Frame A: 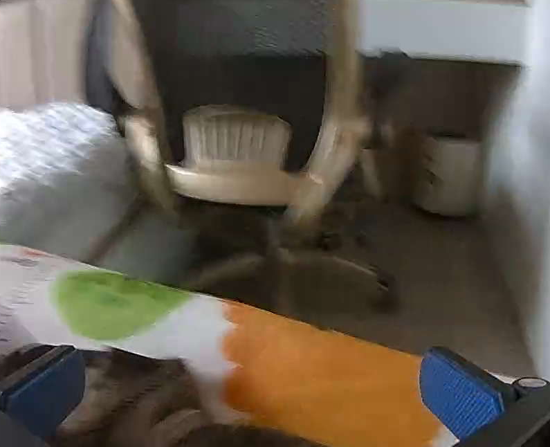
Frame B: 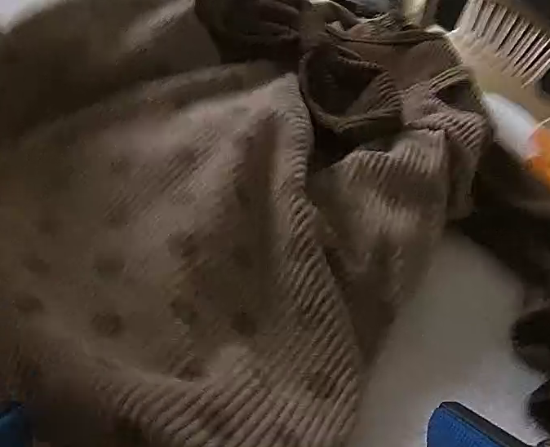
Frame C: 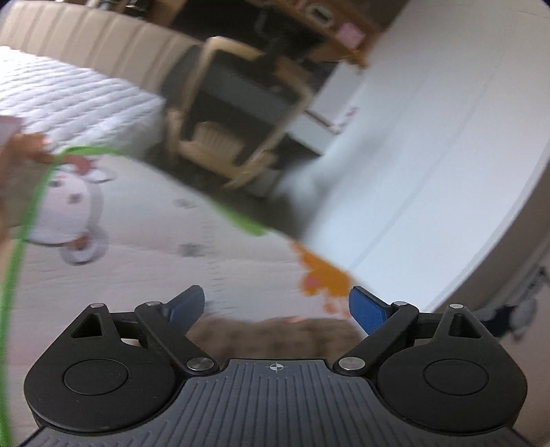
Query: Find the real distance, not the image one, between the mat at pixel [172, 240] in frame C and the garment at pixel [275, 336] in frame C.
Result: approximately 21.1 cm
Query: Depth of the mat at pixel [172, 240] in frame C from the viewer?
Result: approximately 36.7 cm
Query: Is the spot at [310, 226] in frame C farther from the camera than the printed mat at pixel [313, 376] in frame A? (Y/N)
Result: Y
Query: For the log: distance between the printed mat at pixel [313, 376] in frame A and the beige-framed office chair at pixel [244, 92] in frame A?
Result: approximately 69.8 cm
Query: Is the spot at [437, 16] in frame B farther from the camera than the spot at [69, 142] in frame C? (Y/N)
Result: Y
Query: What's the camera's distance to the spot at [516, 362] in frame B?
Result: approximately 25.3 cm
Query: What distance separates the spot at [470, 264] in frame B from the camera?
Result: approximately 30.5 cm
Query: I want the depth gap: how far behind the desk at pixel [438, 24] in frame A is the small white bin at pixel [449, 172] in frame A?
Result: approximately 49.1 cm
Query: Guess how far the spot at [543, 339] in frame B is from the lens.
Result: approximately 24.6 cm
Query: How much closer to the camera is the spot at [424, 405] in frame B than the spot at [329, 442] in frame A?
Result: 8.8 cm
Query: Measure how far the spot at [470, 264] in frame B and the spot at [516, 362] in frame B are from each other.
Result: approximately 6.6 cm
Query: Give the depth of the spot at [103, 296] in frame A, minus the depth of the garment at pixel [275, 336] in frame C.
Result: 16.4 cm
